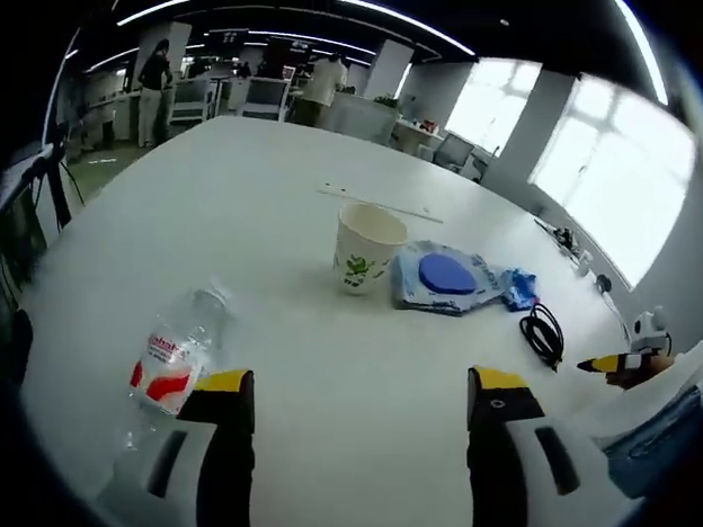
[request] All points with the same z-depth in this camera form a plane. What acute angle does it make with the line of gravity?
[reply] 40 deg.
